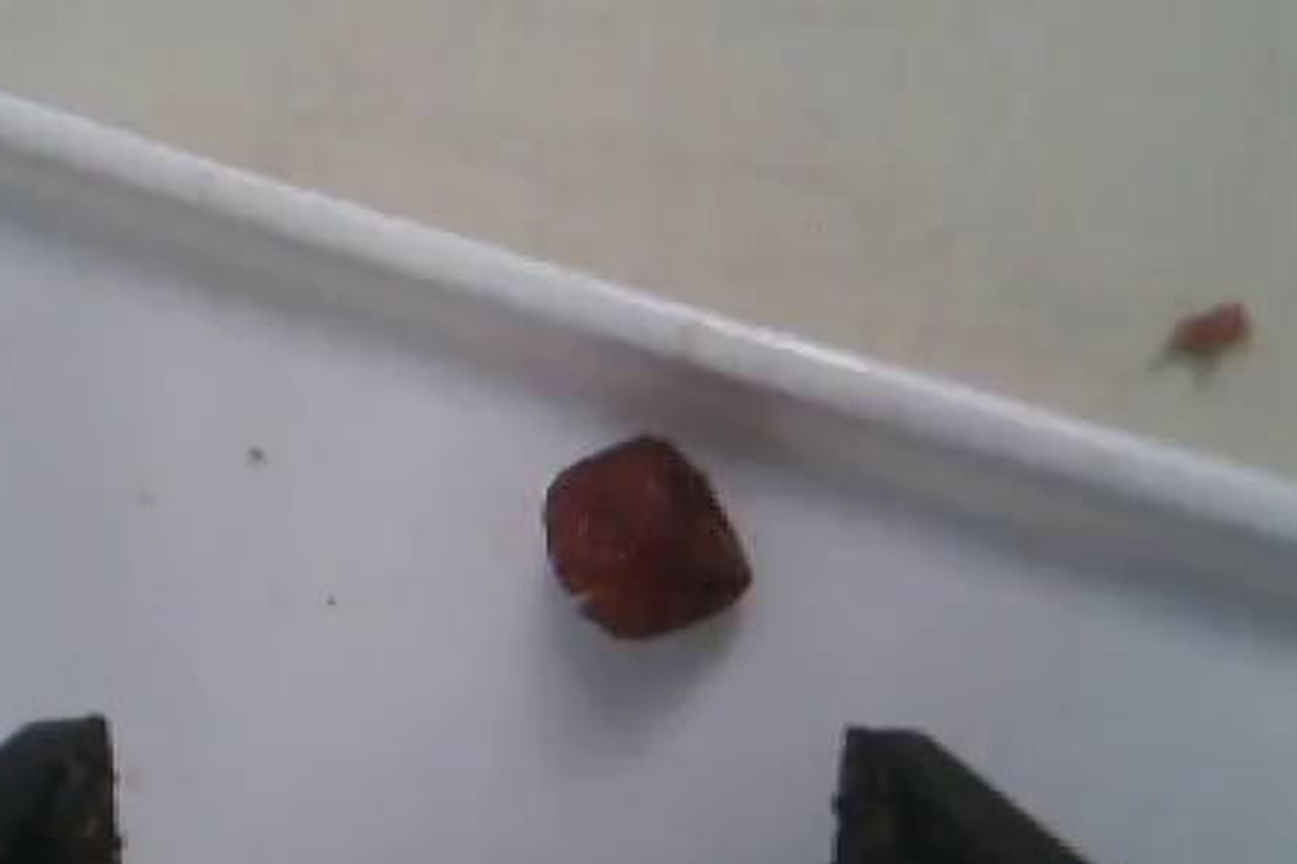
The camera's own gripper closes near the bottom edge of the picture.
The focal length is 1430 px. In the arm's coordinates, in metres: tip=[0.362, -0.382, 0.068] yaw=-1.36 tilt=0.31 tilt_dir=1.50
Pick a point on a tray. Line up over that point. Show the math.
Tray: at (202, 440)
Spot straight below the gripper: (629, 584)
Error right in the picture: about -0.069 m
Error up in the picture: about 0.007 m
Picture right, in the arm's axes = (cos(yaw), sin(yaw)) = (cos(-1.36), sin(-1.36)) = (0.209, -0.978)
Picture up, in the arm's axes = (-sin(yaw), cos(yaw)) = (0.978, 0.209)
Move = error right * picture right + error up * picture up = -0.069 * (0.209, -0.978) + 0.007 * (0.978, 0.209) = (-0.008, 0.069) m
Goal = tip + move = (0.362, -0.382) + (-0.008, 0.069) = (0.354, -0.313) m
Length of the move = sqrt((-0.008)^2 + 0.069^2) = 0.069 m
Lined up to begin with (within 0.02 m)? 0.069 >= 0.02, so no
